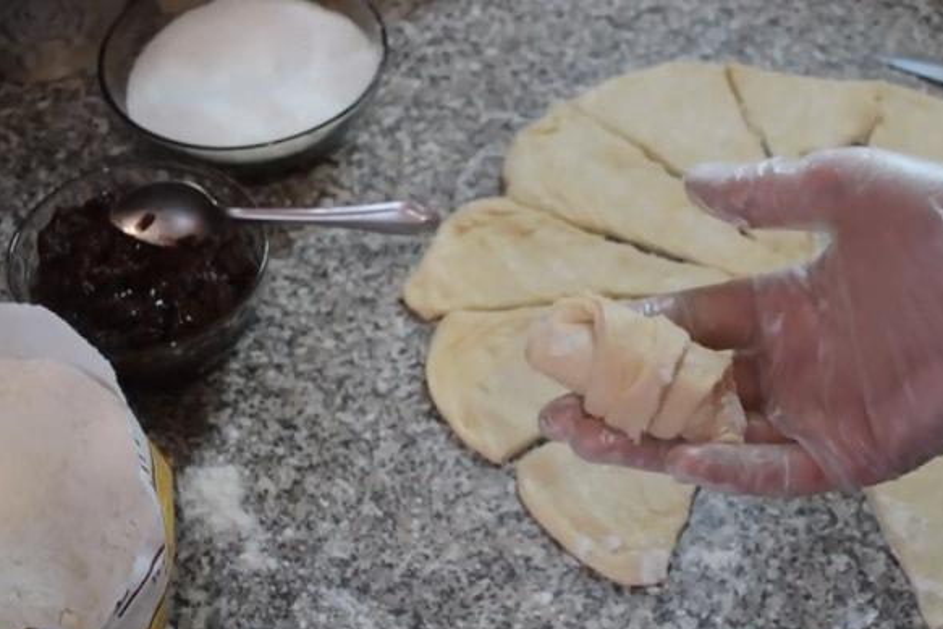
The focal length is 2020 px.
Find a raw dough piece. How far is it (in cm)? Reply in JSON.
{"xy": [534, 262], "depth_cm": 86.0}
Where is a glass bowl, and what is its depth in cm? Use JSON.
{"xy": [159, 353], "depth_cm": 78.4}
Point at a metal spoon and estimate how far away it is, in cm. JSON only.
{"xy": [204, 214], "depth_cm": 81.4}
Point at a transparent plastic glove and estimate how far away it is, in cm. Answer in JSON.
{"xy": [896, 319], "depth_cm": 71.8}
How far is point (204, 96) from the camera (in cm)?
88.3
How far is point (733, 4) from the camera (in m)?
0.98
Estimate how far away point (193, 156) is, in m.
0.86
